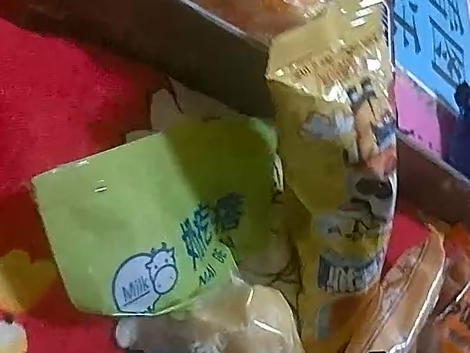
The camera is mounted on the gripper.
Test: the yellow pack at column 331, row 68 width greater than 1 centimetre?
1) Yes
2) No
1)
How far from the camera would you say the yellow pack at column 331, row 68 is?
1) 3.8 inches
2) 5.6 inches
1)
